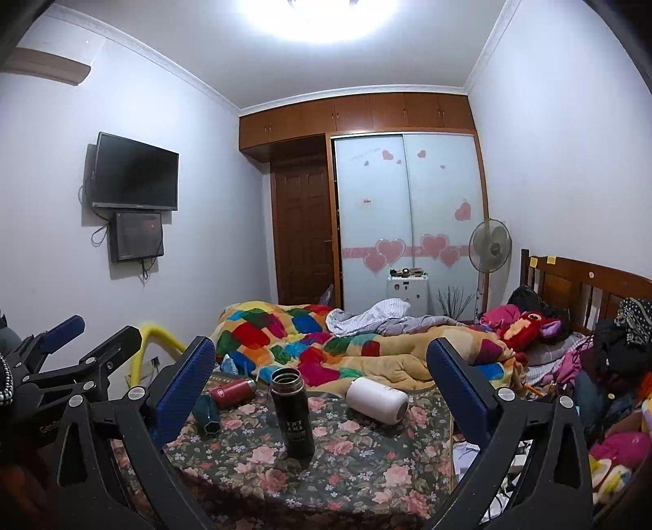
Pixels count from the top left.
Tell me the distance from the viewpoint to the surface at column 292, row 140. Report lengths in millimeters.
~2455 mm.
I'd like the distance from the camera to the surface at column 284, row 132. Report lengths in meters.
~2.404 m.
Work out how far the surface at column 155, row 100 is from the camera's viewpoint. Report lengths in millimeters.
~1247 mm.
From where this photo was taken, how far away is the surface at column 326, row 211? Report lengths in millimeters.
~3039 mm.
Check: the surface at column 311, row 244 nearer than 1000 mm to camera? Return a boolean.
False
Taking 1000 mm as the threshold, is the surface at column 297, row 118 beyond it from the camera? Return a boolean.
True
